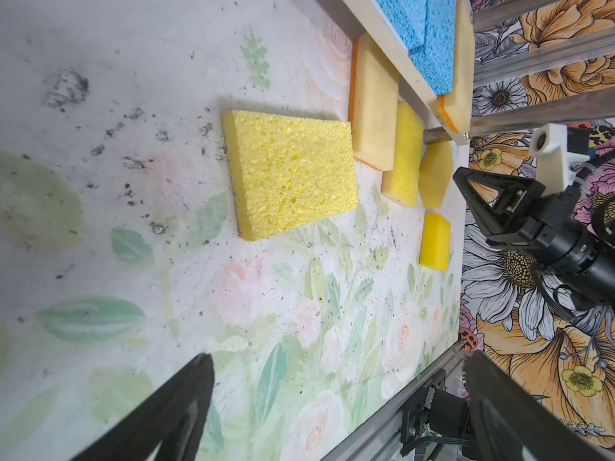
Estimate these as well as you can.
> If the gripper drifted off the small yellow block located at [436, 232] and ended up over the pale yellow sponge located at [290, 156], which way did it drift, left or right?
Left.
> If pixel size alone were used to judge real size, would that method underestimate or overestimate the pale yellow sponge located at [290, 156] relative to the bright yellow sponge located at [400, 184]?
Overestimate.
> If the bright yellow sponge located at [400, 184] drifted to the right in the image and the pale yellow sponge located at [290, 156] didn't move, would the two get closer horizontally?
No.
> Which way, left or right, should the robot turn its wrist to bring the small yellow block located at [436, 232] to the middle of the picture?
Right.
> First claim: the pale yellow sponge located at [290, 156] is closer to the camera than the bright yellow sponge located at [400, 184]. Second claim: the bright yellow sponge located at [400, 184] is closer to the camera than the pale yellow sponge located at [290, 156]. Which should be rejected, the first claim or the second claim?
The second claim.
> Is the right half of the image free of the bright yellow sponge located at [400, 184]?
No.
